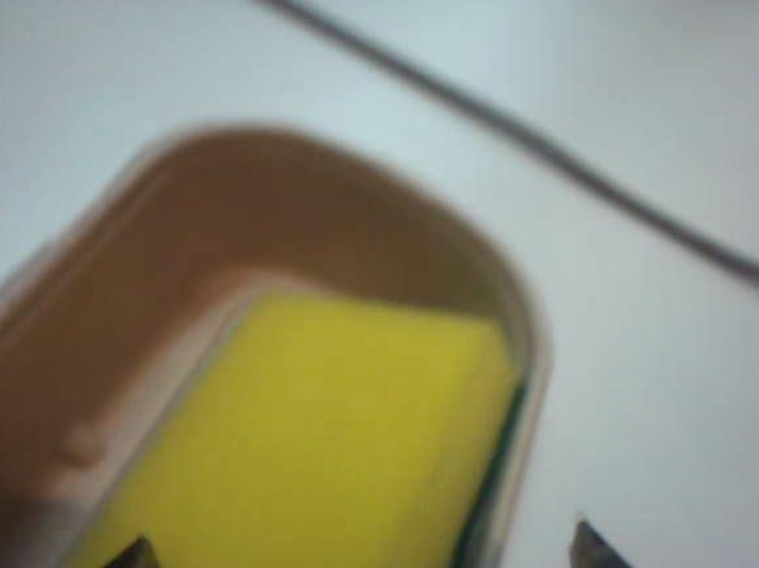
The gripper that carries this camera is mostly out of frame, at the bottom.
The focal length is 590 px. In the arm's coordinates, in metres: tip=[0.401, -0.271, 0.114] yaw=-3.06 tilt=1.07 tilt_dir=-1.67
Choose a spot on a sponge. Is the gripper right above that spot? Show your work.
Sponge: at (317, 461)
Going straight down, the gripper lands at: (341, 566)
Gap right in the picture ~ -0.006 m
Gap up in the picture ~ 0.019 m
Picture right, in the arm's axes = (cos(yaw), sin(yaw)) = (cos(-3.06), sin(-3.06)) = (-0.997, -0.082)
Picture up, in the arm's axes = (-sin(yaw), cos(yaw)) = (0.082, -0.997)
Move = gap right * picture right + gap up * picture up = -0.006 * (-0.997, -0.082) + 0.019 * (0.082, -0.997) = (0.008, -0.018) m
New position = tip + move = (0.401, -0.271) + (0.008, -0.018) = (0.409, -0.289) m
Distance to move = sqrt(0.008**2 + (-0.018)**2) = 0.01970 m
Lined up (within 0.02 m)? 0.01970 < 0.02, so yes
